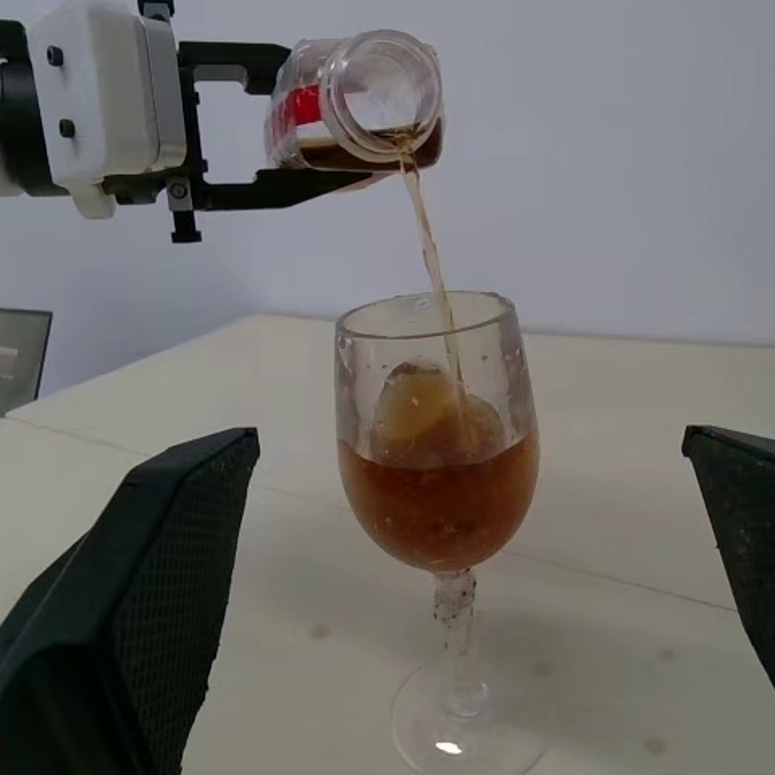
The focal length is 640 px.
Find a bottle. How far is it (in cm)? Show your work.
Location: (356, 100)
Edge pixels: (354, 37), (354, 170)
Size in the image = 170 - 37 = 133 px
True size ≈ 4.2 cm
Depth = focal length × true size / size in the image = 640 × 4.2 / 133 = 20.2 cm
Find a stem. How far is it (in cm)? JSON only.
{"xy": [456, 588], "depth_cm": 25.3}
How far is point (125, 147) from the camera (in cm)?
19.5
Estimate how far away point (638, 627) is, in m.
0.299
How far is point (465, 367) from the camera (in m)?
0.204
